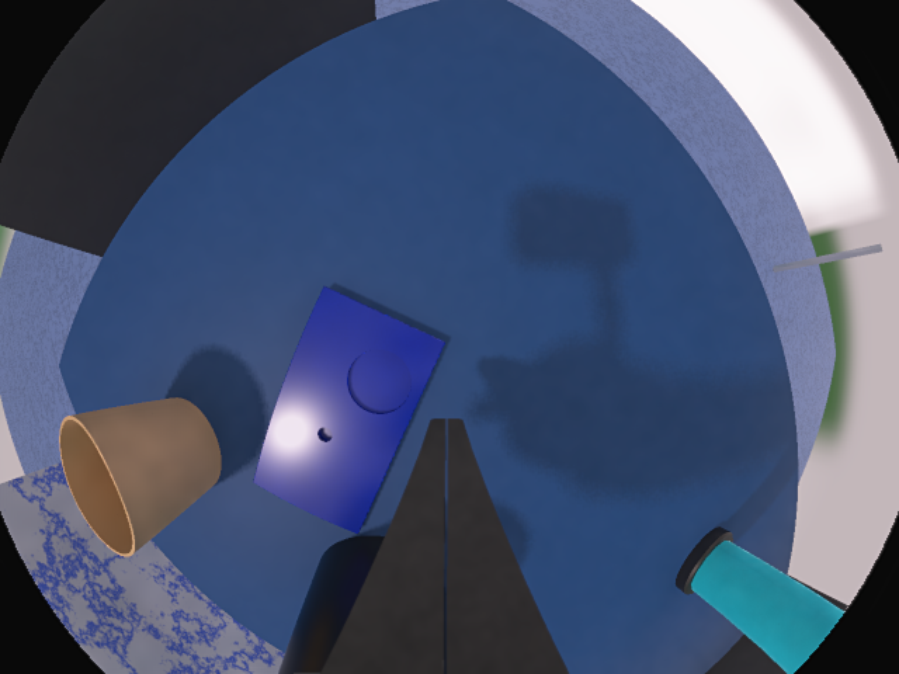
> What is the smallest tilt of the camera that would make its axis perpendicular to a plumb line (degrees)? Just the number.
83
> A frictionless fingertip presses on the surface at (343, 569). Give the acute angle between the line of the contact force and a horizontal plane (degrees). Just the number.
0
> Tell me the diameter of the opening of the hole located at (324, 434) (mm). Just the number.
9
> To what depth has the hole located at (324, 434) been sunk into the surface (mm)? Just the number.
5
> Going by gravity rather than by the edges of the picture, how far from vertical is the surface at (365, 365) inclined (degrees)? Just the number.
89
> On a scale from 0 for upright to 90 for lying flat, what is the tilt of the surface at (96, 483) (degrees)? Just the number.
1
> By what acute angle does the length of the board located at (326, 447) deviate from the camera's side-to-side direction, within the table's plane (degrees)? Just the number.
65
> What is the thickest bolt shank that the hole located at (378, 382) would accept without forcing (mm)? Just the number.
34
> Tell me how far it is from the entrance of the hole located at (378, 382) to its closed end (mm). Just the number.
3
